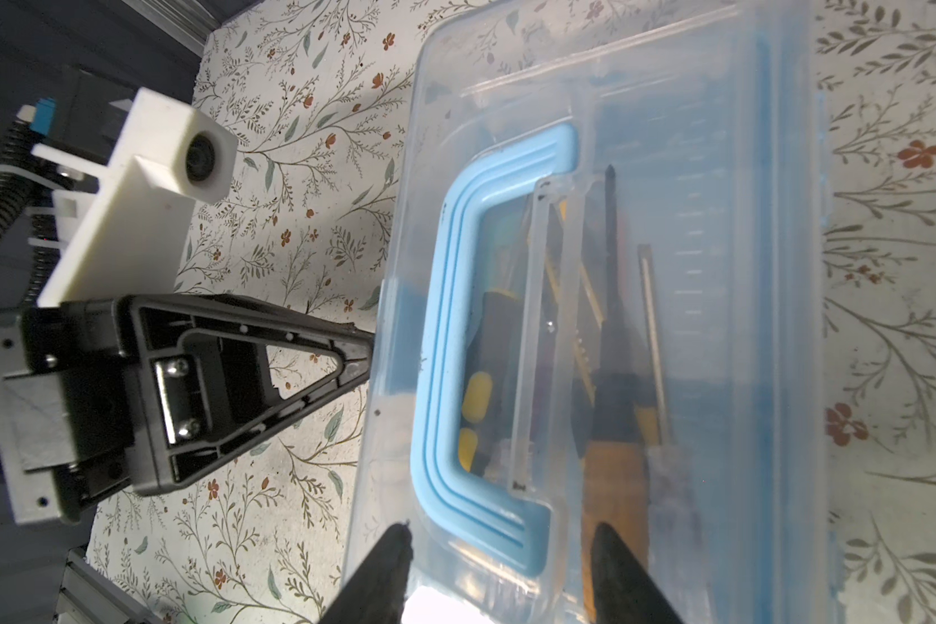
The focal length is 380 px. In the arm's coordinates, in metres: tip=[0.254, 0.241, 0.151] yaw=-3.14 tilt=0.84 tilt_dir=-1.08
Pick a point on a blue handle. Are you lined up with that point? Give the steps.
Blue handle: at (435, 350)
Where the gripper would land if it went straight down: (612, 481)
Error right in the image ≈ -0.037 m
Error up in the image ≈ 0.053 m
Image right, in the arm's axes = (cos(yaw), sin(yaw)) = (cos(-3.14), sin(-3.14)) = (-1.000, -0.002)
Image up, in the arm's axes = (-sin(yaw), cos(yaw)) = (0.002, -1.000)
Move = error right · image right + error up · image up = -0.037 · (-1.000, -0.002) + 0.053 · (0.002, -1.000) = (0.037, -0.053) m
Target = tip + move = (0.254, 0.241) + (0.037, -0.053) = (0.291, 0.188) m
Length of the move = √(0.037² + (-0.053)²) = 0.065 m
Lined up (within 0.02 m)? 0.065 ≥ 0.02, so no
